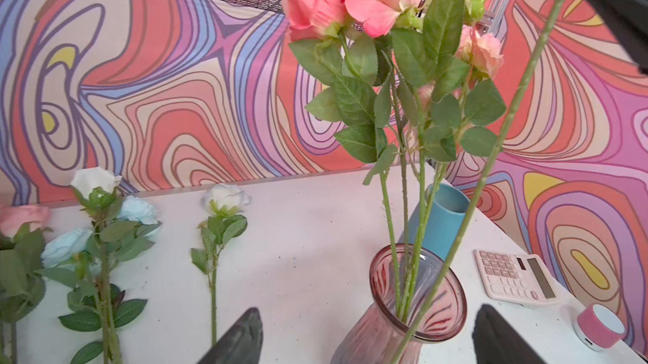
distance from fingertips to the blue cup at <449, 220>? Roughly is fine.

Around 0.32 meters

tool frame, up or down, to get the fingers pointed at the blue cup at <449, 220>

Down

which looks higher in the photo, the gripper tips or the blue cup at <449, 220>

The blue cup at <449, 220>

